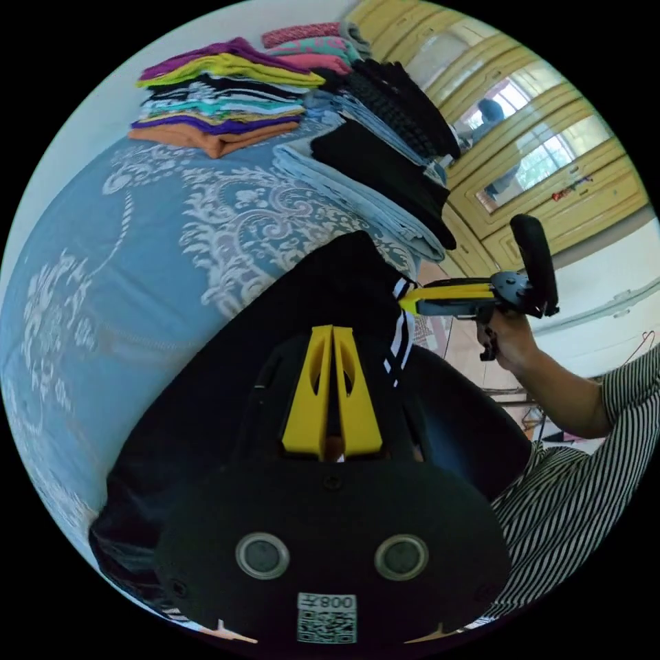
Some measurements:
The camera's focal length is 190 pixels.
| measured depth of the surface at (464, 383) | 43.5 centimetres |
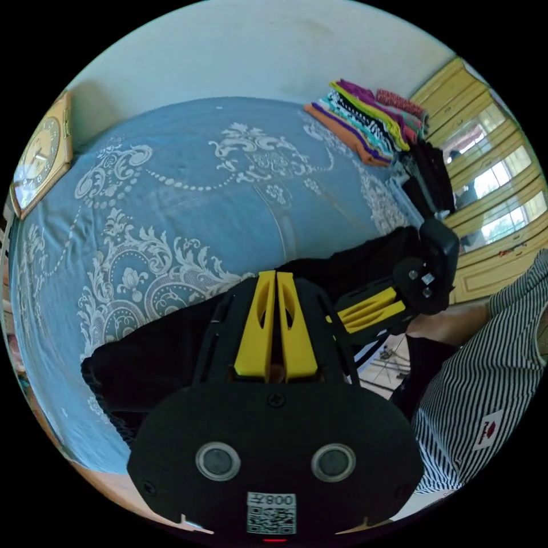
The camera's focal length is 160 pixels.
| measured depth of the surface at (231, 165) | 50.1 centimetres |
